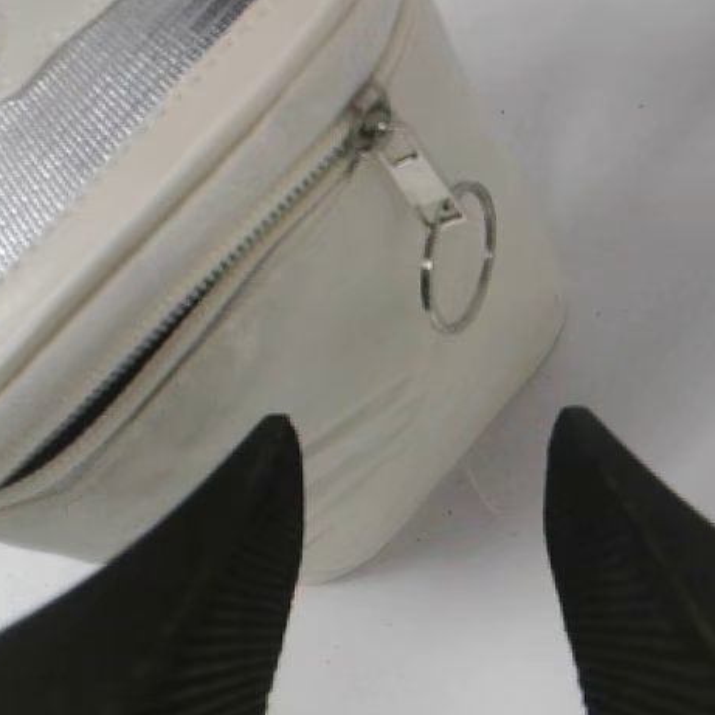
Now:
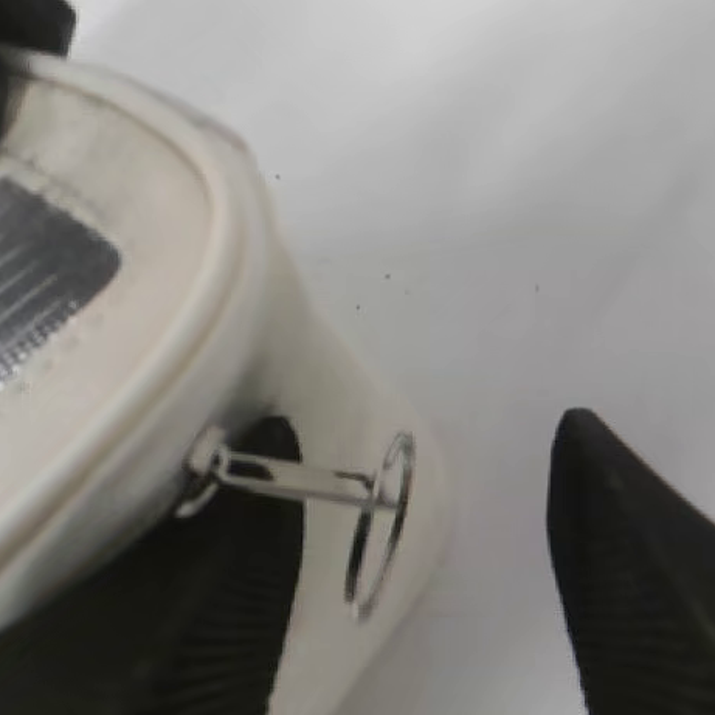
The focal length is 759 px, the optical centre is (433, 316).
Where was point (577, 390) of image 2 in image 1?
[666, 195]
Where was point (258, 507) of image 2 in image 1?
on the gripper
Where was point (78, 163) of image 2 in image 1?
out of view
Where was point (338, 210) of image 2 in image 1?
hidden
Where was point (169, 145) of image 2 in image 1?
out of view
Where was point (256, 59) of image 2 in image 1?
out of view
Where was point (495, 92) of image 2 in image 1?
out of view
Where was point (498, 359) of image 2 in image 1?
[593, 177]
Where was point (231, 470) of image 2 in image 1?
on the gripper
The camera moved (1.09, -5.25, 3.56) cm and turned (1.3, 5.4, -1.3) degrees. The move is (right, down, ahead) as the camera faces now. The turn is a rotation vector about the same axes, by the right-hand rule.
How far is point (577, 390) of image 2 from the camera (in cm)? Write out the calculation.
Match in image 1: (666, 195)
Lens distortion: small
With the camera's turn undone = (666, 195) rotated by (-1.3, -5.4, 1.3) degrees = (591, 220)
Shift in y = 220 - 390 = -170 px
Pixels from centre = 220 - 316 = -96 px
Depth = (focal length · move down - pixels from centre · move ahead) / shift = (759 · (-5.25) - (-96) · 3.56) / (-170) = (-3984.75 - (-341.76)) / (-170) = -3642.99 / (-170) = 21.4 cm
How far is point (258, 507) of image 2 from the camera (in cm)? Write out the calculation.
Match in image 1: it moves with the camera, so can't triangulate
Estimated depth ≈ 9.5 cm
